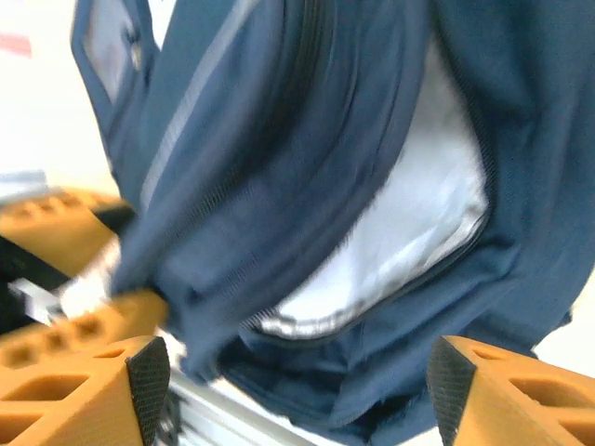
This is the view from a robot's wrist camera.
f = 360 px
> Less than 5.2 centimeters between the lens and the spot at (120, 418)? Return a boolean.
False
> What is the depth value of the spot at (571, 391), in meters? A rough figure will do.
0.07 meters
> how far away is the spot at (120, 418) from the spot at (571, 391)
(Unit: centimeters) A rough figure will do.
9 centimeters
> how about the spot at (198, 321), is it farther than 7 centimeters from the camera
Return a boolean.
True
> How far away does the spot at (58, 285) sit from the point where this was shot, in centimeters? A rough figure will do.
19 centimeters
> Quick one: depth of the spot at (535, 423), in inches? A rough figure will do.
2 inches
